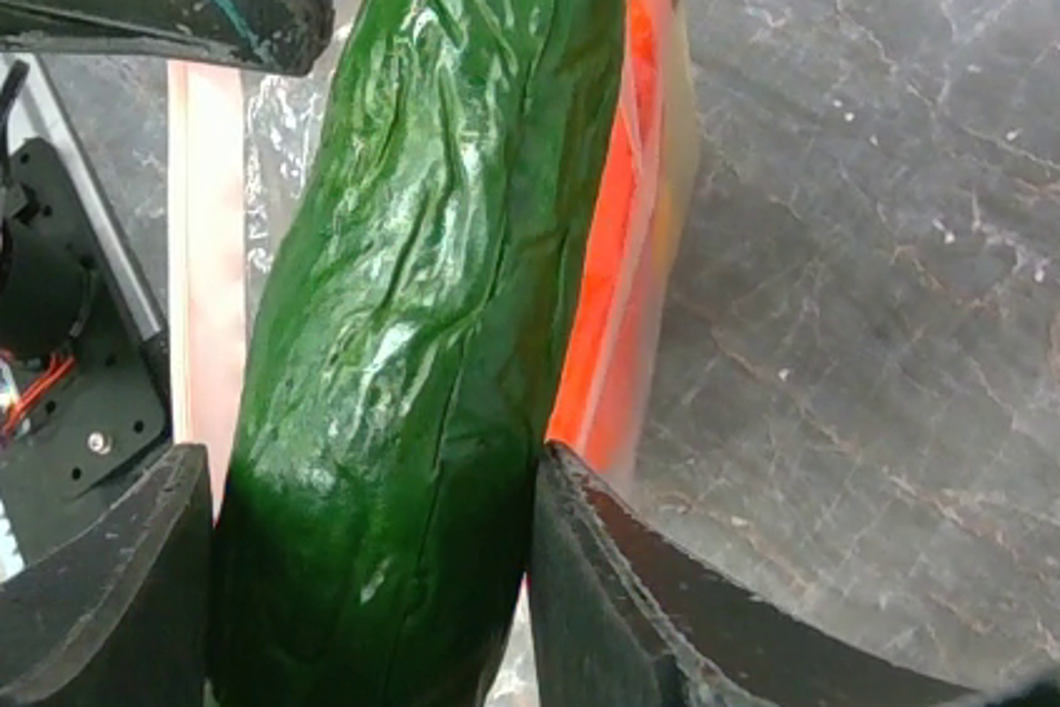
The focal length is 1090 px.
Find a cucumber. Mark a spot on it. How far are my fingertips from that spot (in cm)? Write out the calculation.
Where the fingertips would meet: at (374, 464), depth ≈ 15.0 cm
Cucumber: at (409, 339), depth ≈ 12.8 cm
Forward = object depth - fingertip depth = 12.8 - 15.0 = -2.2 cm
Right of the fingertips ≈ 0.4 cm
Down from the fingertips ≈ -1.7 cm
Total distance = sqrt(forward^2 + right^2 + down^2) = sqrt((-2.2)^2 + 0.4^2 + (-1.7)^2) = 2.8 cm
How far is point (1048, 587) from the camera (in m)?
0.344
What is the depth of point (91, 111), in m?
0.586
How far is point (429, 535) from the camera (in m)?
0.128
